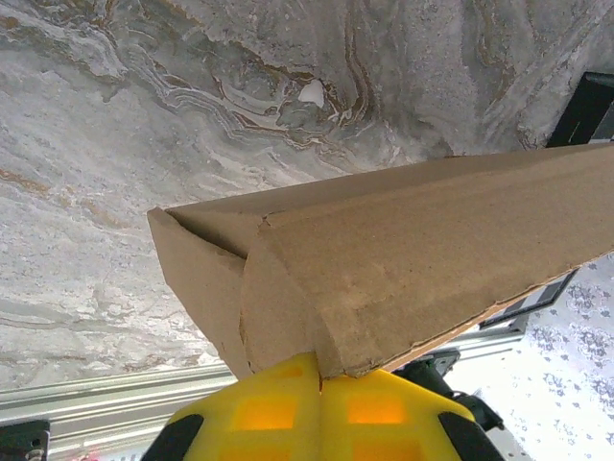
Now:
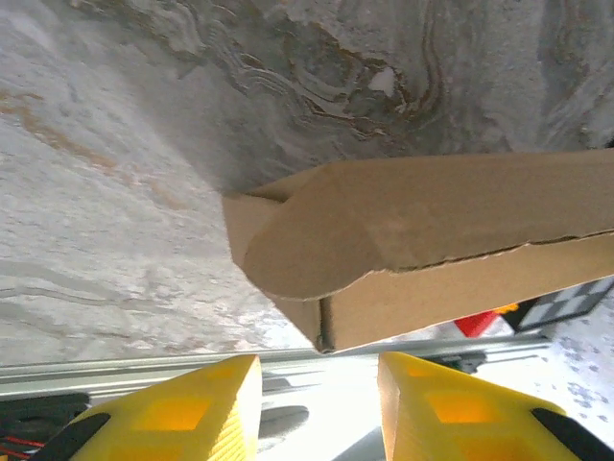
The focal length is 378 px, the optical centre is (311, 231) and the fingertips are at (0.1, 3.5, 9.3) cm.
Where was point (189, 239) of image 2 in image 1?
[135, 257]
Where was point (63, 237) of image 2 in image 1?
[3, 263]
